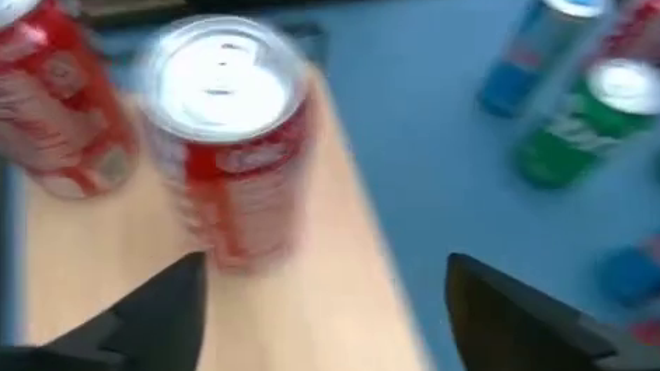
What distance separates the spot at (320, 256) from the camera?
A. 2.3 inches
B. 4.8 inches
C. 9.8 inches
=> C
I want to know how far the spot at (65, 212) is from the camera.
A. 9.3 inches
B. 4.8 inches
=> A
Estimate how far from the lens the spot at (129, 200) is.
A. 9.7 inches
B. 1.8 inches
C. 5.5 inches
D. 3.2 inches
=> A
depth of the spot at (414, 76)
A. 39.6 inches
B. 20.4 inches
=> B
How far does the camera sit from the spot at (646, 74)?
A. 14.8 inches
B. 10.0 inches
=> A
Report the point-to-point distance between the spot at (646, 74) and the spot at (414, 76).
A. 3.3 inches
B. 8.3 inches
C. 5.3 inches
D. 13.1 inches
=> B
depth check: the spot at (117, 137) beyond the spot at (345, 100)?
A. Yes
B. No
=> B
